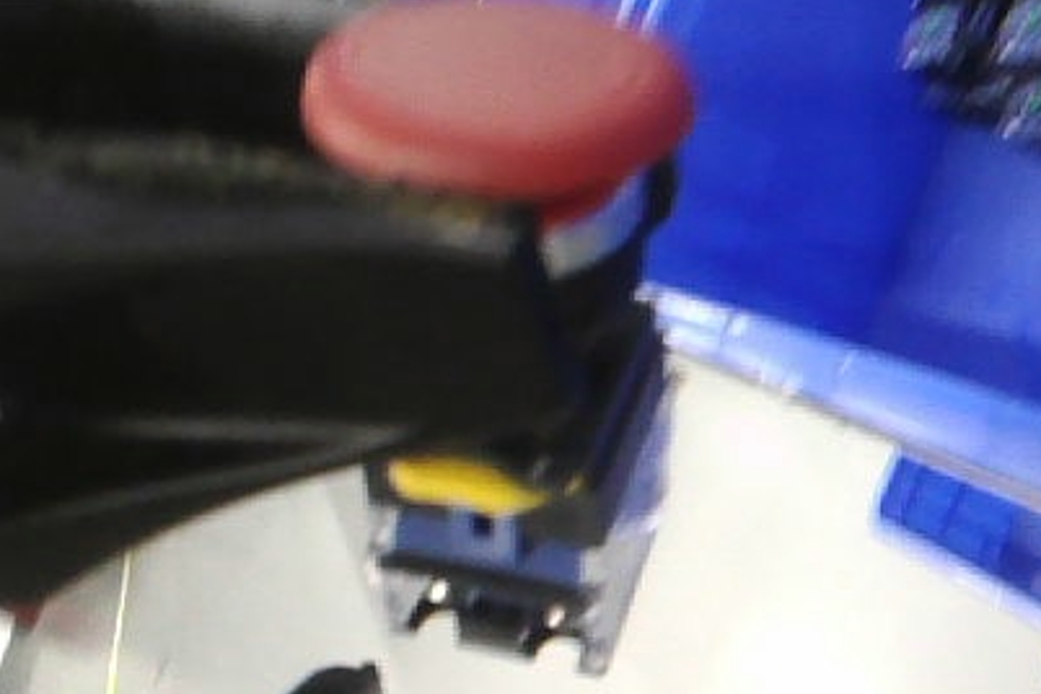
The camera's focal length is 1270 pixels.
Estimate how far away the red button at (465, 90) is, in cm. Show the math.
True size ≈ 3.9 cm
Endpoints: (308, 72), (691, 117)
Apparent size = √((691 - 308)² + (117 - 72)²) = 386 px
Depth = focal length × true size / apparent size = 1270 × 3.9 / 386 = 12.8 cm
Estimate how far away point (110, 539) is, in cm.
14.0
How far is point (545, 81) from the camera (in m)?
0.127
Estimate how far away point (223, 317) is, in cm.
12.4
